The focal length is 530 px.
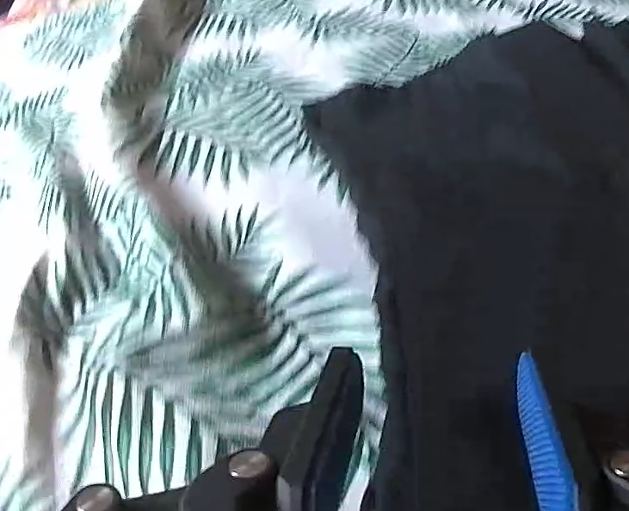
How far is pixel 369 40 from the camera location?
414 mm

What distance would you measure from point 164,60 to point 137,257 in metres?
0.23

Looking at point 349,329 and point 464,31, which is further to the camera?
point 464,31

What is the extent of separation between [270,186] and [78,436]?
0.555ft

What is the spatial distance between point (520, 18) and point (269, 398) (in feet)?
1.35

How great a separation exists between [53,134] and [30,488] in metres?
0.27

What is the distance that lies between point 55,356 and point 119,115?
0.601 ft

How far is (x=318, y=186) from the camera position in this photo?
29.3cm

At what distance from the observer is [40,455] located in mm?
192

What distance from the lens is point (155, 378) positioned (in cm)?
20.6

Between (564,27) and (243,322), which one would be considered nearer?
(243,322)

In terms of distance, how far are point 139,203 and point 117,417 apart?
123 millimetres

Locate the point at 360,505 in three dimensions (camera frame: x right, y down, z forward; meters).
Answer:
(0.012, 0.086, 0.168)

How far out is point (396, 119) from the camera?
0.30 m

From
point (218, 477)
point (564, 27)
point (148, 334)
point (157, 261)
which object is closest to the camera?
point (218, 477)

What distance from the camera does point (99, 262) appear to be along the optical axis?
10.57 inches

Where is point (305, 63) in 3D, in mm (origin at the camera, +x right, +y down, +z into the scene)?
(-11, -149, 397)

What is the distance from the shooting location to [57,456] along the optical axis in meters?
0.19

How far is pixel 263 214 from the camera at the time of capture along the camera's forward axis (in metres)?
0.28

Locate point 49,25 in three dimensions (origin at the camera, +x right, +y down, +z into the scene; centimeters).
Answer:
(-33.8, -26.2, 54.2)

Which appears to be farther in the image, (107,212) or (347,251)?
(107,212)

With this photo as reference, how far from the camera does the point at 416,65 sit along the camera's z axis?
0.38m

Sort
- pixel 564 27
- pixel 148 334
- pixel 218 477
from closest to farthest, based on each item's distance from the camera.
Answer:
pixel 218 477 < pixel 148 334 < pixel 564 27
